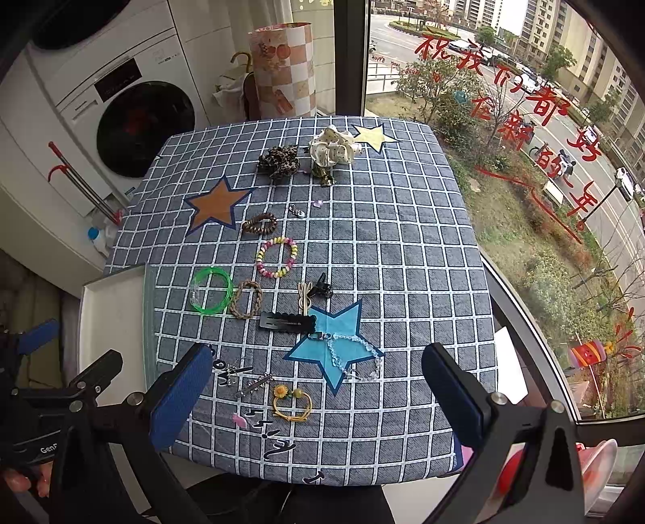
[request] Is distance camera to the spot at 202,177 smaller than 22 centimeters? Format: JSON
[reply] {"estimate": false}
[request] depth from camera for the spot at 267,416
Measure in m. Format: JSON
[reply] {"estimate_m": 0.298}
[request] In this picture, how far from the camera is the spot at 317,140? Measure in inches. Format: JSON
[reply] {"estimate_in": 16.5}
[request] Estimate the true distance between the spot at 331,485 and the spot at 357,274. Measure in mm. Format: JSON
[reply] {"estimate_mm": 321}
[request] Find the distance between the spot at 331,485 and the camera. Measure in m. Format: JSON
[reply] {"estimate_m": 0.252}
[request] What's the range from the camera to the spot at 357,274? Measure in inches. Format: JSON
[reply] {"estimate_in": 14.8}
